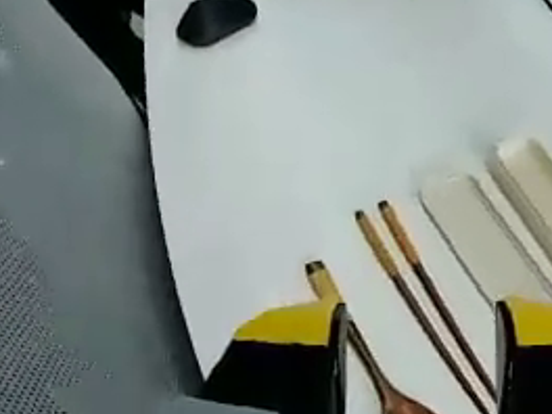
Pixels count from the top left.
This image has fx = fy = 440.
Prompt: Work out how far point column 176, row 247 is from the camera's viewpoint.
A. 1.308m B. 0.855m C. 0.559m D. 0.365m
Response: D

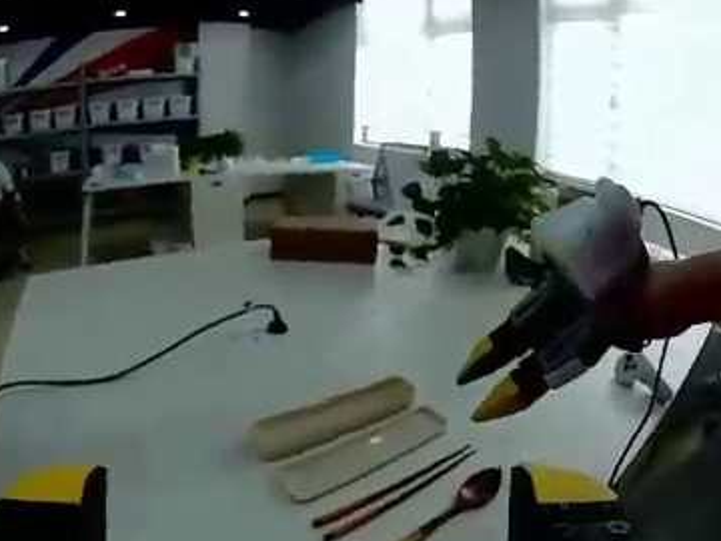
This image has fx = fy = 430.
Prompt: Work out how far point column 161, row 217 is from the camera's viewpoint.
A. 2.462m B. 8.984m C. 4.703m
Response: C

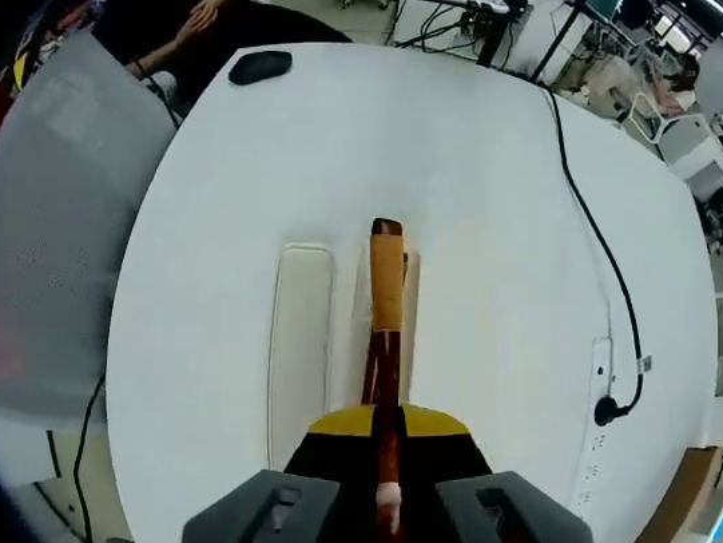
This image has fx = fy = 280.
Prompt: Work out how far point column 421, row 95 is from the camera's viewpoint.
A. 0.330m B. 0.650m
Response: A

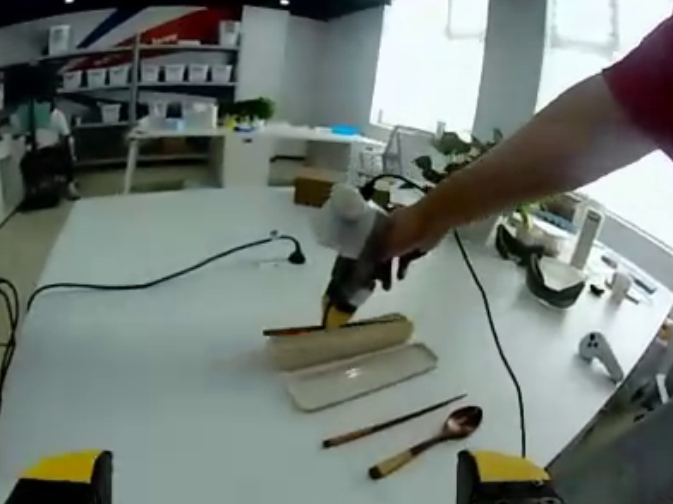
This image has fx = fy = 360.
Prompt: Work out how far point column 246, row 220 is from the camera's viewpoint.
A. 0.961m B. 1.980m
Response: A

